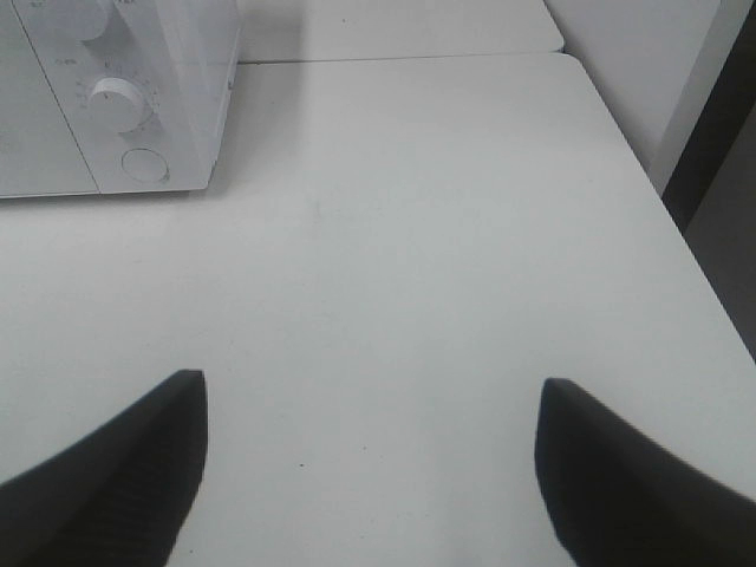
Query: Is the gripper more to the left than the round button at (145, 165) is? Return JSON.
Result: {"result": false}
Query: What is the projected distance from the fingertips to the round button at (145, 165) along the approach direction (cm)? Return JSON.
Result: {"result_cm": 39.1}
